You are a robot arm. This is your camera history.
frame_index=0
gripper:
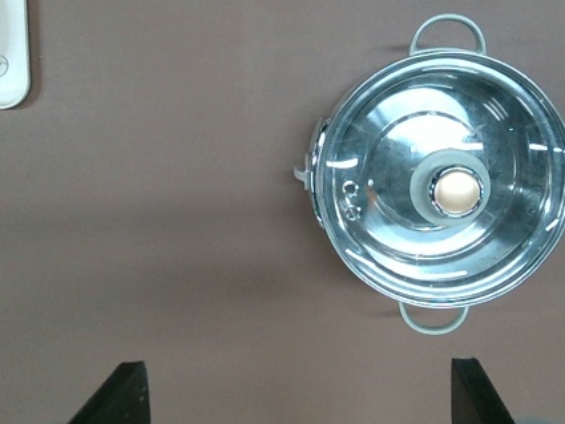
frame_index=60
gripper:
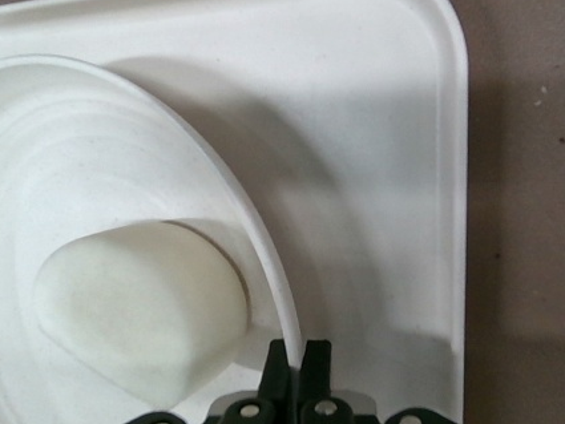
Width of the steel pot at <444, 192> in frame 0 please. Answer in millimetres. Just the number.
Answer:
242
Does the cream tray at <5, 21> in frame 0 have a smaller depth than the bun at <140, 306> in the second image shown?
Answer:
No
